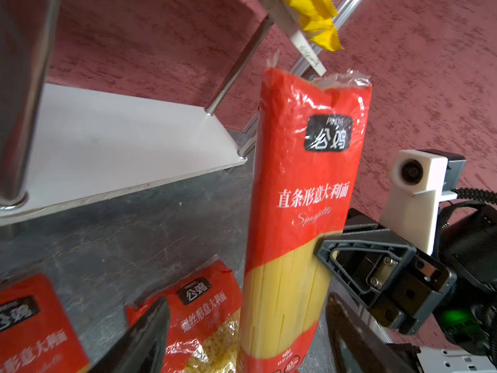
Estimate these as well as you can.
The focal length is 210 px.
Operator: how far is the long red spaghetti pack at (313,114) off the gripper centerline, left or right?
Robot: 39 mm right.
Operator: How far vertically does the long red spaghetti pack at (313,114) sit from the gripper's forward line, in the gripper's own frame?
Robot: 67 mm up.
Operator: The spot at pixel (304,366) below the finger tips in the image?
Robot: Yes.
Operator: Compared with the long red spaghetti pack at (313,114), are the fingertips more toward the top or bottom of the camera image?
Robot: Bottom.
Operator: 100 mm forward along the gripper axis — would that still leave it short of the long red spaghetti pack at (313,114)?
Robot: no
